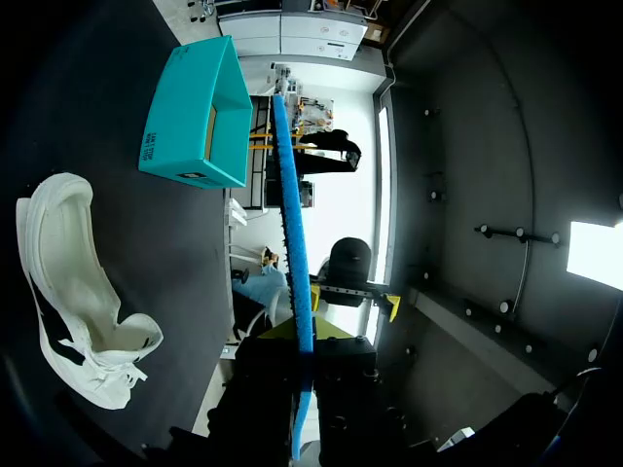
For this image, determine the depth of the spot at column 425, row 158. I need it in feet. Estimated at 9.4 feet.
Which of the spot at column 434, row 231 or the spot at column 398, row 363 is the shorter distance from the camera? Looks like the spot at column 434, row 231.
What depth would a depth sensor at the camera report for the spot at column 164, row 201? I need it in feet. I'd estimate 1.2 feet.
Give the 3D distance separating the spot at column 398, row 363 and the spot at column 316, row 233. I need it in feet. 10.1 feet or so.
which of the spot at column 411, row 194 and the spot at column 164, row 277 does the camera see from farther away The spot at column 411, row 194 is the farther one.
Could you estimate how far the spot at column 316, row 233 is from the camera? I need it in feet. Roughly 10.4 feet.
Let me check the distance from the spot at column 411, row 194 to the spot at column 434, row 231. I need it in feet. About 2.3 feet, straight-line.
